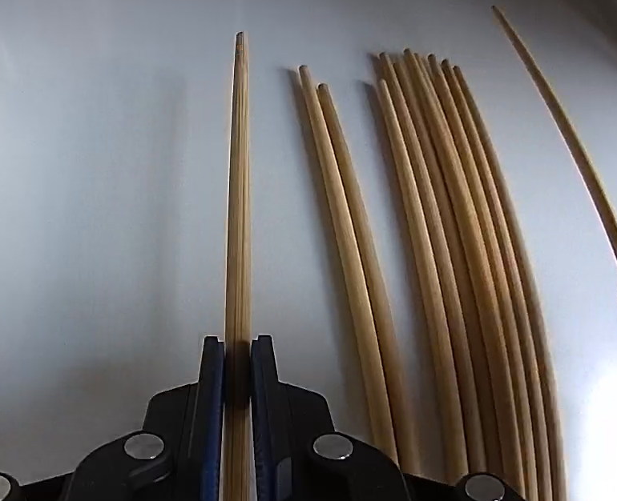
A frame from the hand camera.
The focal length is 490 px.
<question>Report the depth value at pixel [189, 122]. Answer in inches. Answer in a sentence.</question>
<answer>The range from the camera to pixel [189, 122] is 7.5in.</answer>
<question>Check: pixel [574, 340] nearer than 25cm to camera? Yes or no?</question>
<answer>yes</answer>
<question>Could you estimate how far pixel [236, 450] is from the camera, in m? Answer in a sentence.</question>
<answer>The distance between the lens and pixel [236, 450] is 0.115m.</answer>
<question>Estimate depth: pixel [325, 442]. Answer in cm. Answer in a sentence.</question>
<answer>From the lens, pixel [325, 442] is about 8.2cm away.</answer>
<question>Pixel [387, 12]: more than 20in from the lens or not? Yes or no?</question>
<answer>no</answer>
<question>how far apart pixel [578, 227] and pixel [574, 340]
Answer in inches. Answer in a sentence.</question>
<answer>The vector from pixel [578, 227] to pixel [574, 340] has a length of 2.2in.</answer>
